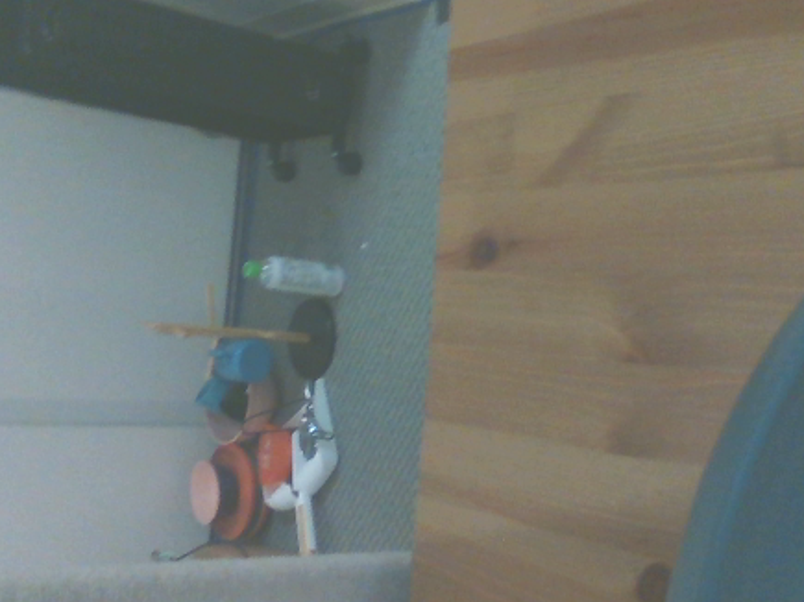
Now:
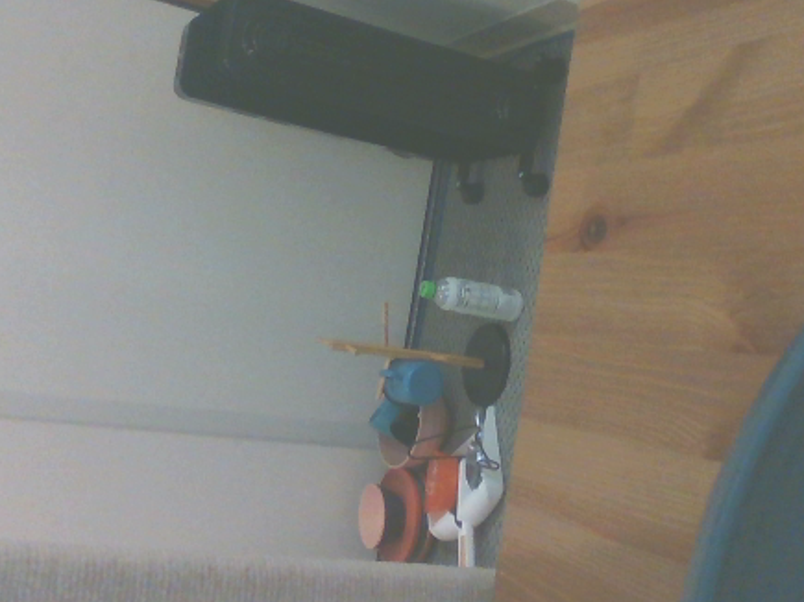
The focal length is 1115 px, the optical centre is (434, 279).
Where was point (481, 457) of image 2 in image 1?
[314, 428]
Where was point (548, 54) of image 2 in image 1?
[352, 36]
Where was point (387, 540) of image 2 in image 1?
[222, 514]
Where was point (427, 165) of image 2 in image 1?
[235, 144]
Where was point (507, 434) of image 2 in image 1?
[337, 404]
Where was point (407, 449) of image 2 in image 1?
[239, 425]
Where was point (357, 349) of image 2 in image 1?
[186, 332]
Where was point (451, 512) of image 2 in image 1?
[287, 483]
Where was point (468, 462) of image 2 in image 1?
[301, 434]
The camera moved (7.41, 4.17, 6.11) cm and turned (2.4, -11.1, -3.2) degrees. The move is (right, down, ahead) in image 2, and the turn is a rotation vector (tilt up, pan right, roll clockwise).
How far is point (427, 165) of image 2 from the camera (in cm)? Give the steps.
In image 1: (235, 144)
Lens distortion: small
Corrected for the turn = (235, 144) rotated by (-2.4, 11.1, 3.2) degrees = (460, 188)
Shift in x = 460 − 427 = 33 px
Pixels from centre = 460 − 434 = 26 px
Depth = (focal length × move right − pixels from centre × move ahead) ÷ shift = (1115 × 7.41 − 26 × 6.11) ÷ 33 = (8262.15 − 158.86) ÷ 33 = 8103.29 ÷ 33 = 245.6 cm
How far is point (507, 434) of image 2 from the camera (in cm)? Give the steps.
In image 1: (337, 404)
Lens distortion: small
Corrected for the turn = (337, 404) rotated by (-2.4, 11.1, 3.2) degrees = (545, 452)
Shift in x = 545 − 507 = 38 px
Pixels from centre = 545 − 434 = 111 px
Depth = (focal length × move right − pixels from centre × move ahead) ÷ shift = (1115 × 7.41 − 111 × 6.11) ÷ 38 = (8262.15 − 678.21) ÷ 38 = 7583.94 ÷ 38 = 199.6 cm
